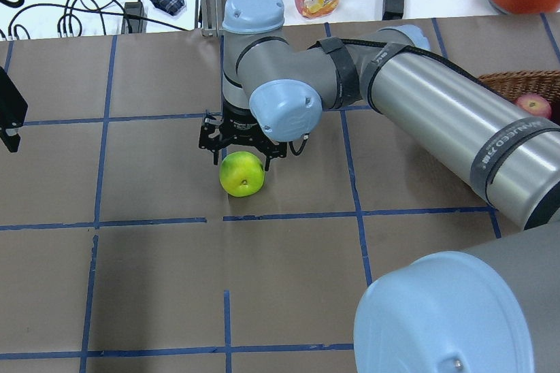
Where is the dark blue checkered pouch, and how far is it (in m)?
(169, 3), 1.207 m
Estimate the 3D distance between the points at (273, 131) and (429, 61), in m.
0.178
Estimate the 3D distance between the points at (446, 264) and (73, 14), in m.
1.167
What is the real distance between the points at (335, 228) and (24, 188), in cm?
60.5
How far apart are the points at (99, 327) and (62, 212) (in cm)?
24.1
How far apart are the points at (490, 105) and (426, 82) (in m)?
0.079
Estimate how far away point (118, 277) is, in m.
0.847
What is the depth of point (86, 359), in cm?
79.3
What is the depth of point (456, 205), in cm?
86.7
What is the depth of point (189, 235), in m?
0.874
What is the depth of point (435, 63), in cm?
48.5
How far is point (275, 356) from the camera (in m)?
0.775
